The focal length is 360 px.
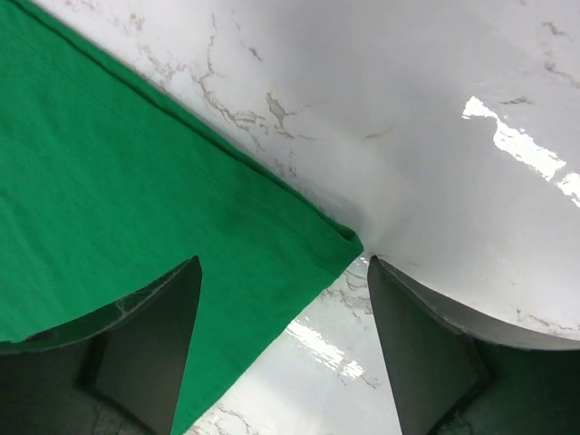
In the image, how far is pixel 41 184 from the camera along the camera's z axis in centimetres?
19.6

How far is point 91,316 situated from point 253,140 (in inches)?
3.54

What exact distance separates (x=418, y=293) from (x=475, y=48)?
82 millimetres

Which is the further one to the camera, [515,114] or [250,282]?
[250,282]

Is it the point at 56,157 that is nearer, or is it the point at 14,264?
the point at 56,157

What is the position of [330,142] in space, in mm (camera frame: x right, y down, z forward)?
(17, -30, 139)

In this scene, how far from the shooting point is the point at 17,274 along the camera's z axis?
23.4cm

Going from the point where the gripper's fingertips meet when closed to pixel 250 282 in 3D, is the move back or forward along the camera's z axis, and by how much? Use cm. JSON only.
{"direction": "forward", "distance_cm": 2.5}

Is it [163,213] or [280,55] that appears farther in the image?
[163,213]

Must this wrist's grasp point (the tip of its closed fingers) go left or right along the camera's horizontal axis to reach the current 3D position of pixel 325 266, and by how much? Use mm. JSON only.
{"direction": "right", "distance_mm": 19}

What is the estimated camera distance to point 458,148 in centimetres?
12.7

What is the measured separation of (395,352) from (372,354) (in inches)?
2.33

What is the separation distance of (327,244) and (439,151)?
0.189ft

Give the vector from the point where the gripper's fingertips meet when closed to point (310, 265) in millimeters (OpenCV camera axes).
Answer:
(12, 1, 12)

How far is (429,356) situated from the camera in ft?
0.286

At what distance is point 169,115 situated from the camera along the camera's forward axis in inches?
6.09

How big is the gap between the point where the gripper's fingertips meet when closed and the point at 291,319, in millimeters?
40

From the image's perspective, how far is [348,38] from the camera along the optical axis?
0.124 m

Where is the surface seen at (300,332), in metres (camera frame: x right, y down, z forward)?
(0.006, 0.057, 0.178)

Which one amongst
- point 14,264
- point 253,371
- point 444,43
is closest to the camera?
point 444,43

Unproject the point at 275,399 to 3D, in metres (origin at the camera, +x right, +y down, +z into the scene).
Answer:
(-0.007, 0.103, 0.201)

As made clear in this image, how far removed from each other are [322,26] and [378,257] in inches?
3.59

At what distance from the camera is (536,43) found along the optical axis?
11.0 centimetres

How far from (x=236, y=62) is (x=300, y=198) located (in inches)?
2.36

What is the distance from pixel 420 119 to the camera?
0.127 meters

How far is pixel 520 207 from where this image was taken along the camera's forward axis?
0.419 ft

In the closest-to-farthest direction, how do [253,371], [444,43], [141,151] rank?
[444,43]
[141,151]
[253,371]
